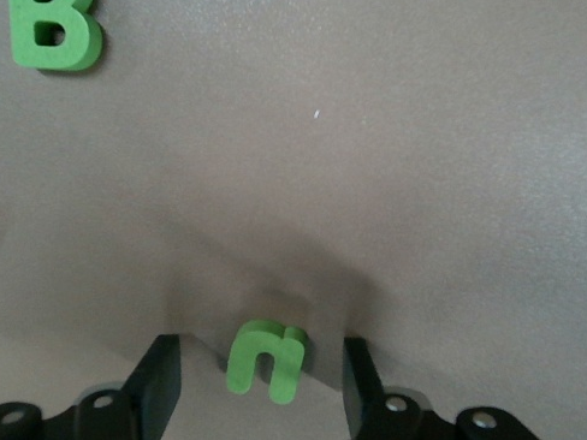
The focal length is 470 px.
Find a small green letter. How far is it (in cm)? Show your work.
Position in the image: (57, 37)
Edges: (9, 15), (86, 10)
Apparent size = √((86 - 9)² + (15 - 10)²) = 77 px
Actual size ≈ 2.2 cm
Depth = focal length × actual size / apparent size = 470 × 2.2 / 77 = 13.4 cm
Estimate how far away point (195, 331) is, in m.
0.156
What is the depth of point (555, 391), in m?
0.147
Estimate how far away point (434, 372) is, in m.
0.150
